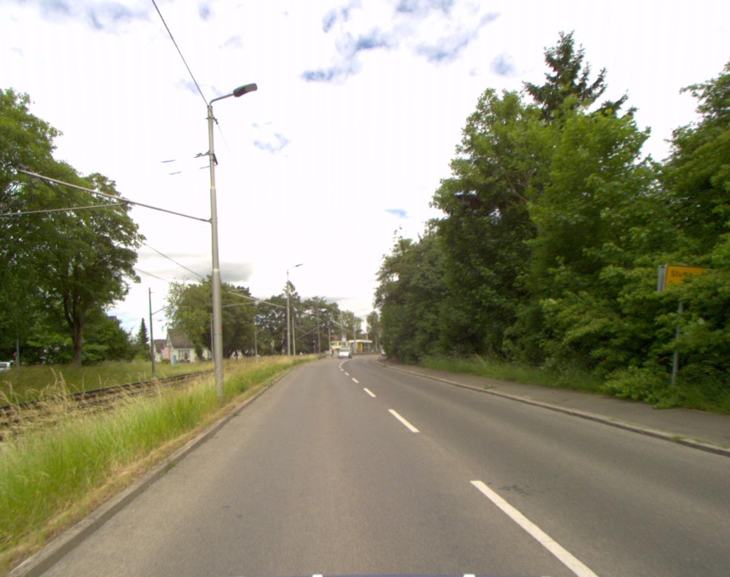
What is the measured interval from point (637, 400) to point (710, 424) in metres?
2.05

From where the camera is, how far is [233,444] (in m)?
7.45

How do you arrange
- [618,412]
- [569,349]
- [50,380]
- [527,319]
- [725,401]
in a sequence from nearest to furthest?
[725,401] → [618,412] → [569,349] → [527,319] → [50,380]

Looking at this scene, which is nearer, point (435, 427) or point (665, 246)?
point (435, 427)

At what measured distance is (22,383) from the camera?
23.5 m

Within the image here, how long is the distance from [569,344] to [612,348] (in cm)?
106

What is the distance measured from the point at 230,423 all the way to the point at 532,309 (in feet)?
46.0

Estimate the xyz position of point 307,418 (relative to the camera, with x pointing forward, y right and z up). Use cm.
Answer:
(1022, -142, -306)

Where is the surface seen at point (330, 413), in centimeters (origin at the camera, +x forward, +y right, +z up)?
(1095, -90, -316)

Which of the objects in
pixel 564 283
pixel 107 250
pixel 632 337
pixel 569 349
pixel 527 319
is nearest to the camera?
pixel 632 337

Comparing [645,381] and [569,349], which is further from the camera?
[569,349]

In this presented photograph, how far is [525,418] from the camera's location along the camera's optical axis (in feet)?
33.3

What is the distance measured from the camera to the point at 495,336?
20555mm

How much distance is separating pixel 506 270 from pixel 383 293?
101ft

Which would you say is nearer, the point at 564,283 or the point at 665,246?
the point at 665,246

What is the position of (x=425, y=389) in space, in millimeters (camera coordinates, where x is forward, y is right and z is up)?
(16868, 2162, -3841)

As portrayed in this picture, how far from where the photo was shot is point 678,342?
10652 mm

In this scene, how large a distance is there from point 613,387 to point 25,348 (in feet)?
196

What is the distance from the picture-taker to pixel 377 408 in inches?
458

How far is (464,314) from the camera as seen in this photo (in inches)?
862

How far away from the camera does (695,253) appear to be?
36.0 feet

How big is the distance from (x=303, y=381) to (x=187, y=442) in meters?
14.3

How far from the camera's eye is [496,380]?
60.0 ft
